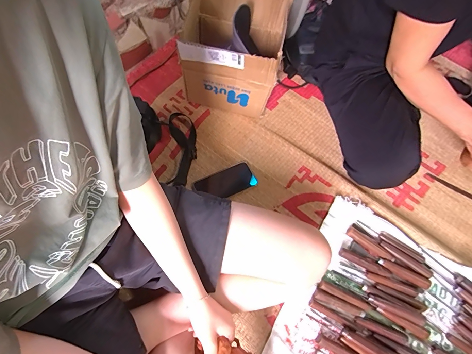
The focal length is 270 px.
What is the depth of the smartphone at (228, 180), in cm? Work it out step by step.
Edge pixels: (193, 189), (248, 166)
Real size across the view ≈ 15.7 cm
Apparent size = √((248 − 193)² + (189 − 166)²) = 60 px
Distance from the camera = focal length × real size / apparent size = 270 × 15.7 / 60 = 70.7 cm
